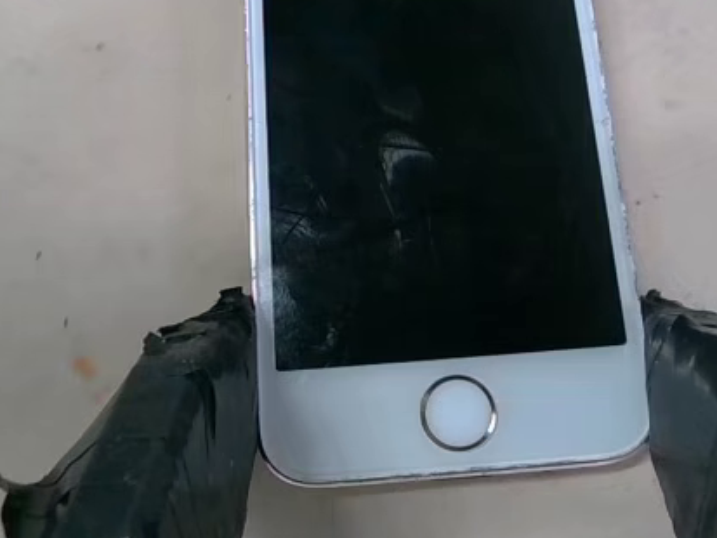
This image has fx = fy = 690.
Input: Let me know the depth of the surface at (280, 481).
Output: 0.096 m or so.
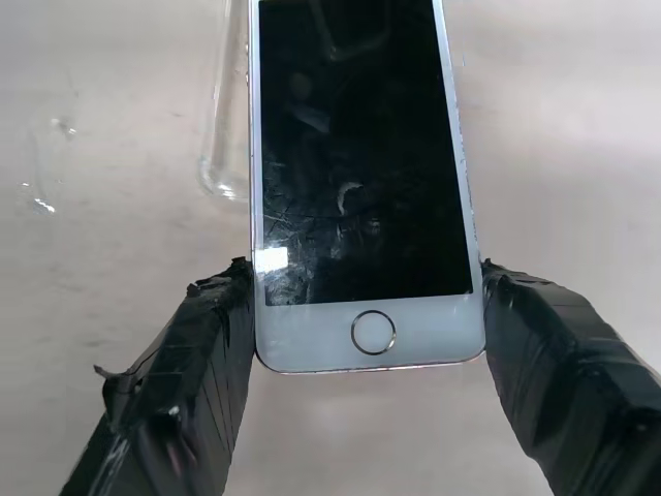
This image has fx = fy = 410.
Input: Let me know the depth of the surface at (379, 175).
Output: 0.100 m or so.
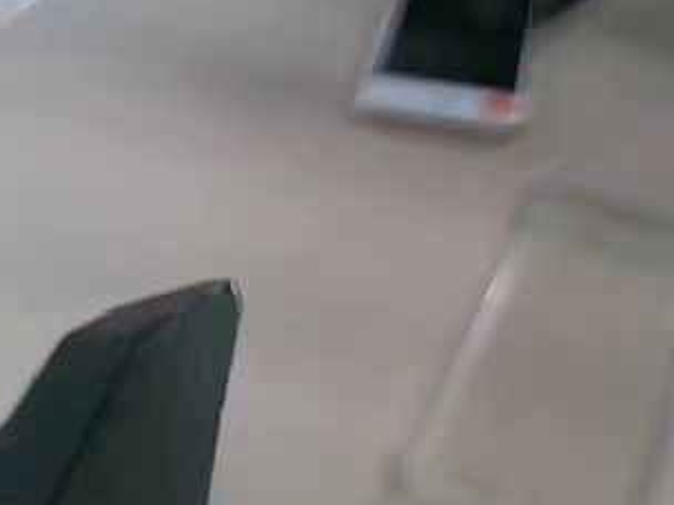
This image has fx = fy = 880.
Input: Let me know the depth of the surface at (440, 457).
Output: 0.212 m or so.
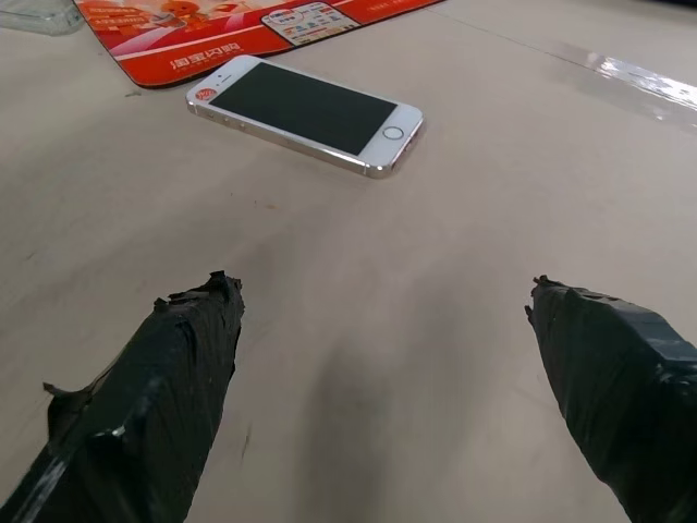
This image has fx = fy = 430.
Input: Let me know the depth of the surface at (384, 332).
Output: 0.153 m or so.
